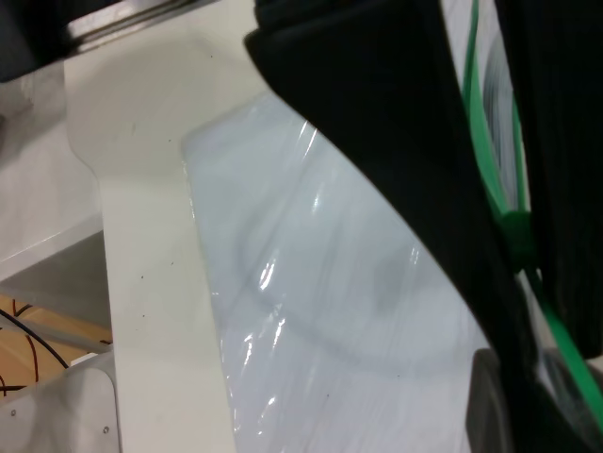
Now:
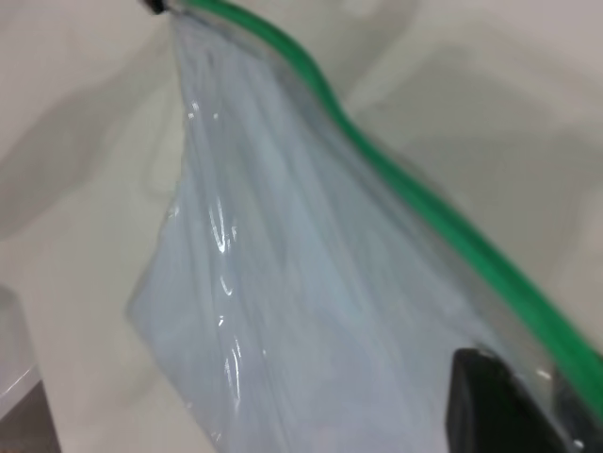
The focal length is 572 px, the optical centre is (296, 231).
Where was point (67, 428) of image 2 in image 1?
[125, 357]
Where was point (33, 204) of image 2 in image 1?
[137, 79]
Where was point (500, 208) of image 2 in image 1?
out of view
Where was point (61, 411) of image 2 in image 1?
[123, 334]
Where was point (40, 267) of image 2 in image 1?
[130, 157]
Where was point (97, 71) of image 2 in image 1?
out of view
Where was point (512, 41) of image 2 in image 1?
out of view
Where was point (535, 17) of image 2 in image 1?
out of view
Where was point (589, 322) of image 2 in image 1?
out of view
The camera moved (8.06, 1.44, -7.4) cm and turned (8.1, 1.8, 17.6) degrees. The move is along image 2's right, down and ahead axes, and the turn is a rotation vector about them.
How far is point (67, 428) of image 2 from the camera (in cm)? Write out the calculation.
In image 1: (125, 357)
Lens distortion: small
Corrected for the turn = (125, 357) rotated by (-8.1, -1.8, -17.6) degrees = (158, 498)
Shift in x = 158 − 67 = 91 px
Pixels from centre = 158 − 296 = -138 px
Depth = (focal length × move right − pixels from centre × move ahead) / shift = (572 × 8.06 − (-138) × (-7.4)) / 91 = (4610.32 − 1021.2) / 91 = 3589.12 / 91 = 39.4 cm
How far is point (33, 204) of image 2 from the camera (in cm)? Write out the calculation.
In image 1: (137, 79)
Lens distortion: small
Corrected for the turn = (137, 79) rotated by (-8.1, -1.8, -17.6) degrees = (95, 217)
Shift in x = 95 − 33 = 62 px
Pixels from centre = 95 − 296 = -201 px
Depth = (focal length × move right − pixels from centre × move ahead) / shift = (572 × 8.06 − (-201) × (-7.4)) / 62 = (4610.32 − 1487.4) / 62 = 3122.92 / 62 = 50.4 cm
